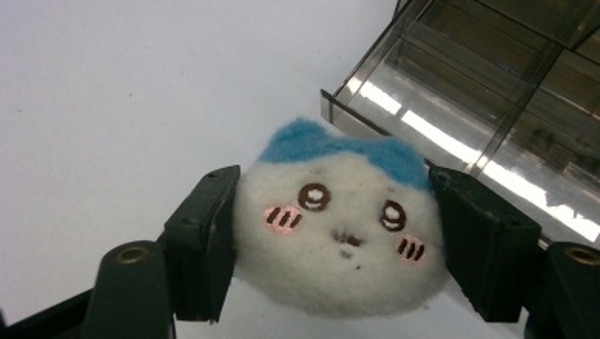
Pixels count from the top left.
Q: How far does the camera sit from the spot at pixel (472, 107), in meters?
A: 0.207 m
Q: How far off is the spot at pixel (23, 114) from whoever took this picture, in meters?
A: 0.224 m
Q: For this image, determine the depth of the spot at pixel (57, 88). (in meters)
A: 0.230 m
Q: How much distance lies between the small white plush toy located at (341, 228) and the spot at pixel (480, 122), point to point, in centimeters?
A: 16.9 cm
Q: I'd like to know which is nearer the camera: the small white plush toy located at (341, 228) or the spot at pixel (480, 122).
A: the small white plush toy located at (341, 228)
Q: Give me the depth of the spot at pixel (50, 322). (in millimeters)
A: 57 mm
